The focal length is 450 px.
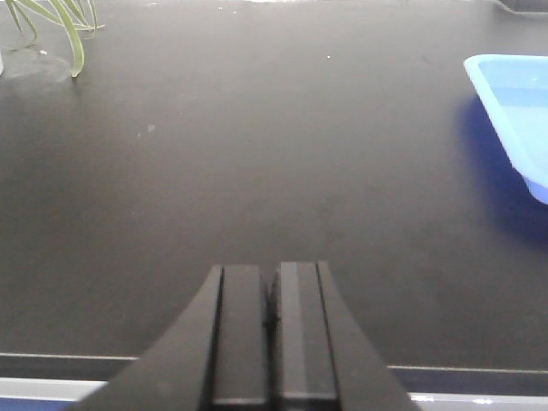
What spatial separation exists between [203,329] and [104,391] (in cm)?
2.2

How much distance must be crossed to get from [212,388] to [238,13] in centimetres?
74.5

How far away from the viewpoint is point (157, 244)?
1.021ft

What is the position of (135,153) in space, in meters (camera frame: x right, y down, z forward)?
(-0.125, -0.047, 0.402)

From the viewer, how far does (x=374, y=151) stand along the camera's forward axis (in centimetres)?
40.0

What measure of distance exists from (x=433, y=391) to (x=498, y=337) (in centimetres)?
4.8

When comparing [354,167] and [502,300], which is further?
[354,167]

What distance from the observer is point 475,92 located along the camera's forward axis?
48.6 cm

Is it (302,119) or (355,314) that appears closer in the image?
(355,314)

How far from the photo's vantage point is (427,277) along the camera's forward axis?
0.286 m

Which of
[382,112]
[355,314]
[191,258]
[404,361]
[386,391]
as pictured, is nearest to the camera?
[386,391]

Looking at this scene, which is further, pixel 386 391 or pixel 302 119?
pixel 302 119

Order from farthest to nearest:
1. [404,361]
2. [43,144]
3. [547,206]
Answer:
[43,144], [547,206], [404,361]

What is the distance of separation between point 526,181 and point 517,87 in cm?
19.5

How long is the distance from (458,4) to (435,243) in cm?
59.8

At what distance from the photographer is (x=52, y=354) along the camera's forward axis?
24.9 centimetres

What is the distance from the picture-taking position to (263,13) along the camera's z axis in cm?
73.1

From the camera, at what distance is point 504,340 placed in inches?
9.93

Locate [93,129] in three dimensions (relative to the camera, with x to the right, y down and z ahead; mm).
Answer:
(-177, -75, 438)

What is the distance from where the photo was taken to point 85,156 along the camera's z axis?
40.0 centimetres

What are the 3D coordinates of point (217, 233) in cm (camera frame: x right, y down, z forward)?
(-4.0, 2.0, 32.0)

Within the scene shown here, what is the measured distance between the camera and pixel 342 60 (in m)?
0.569
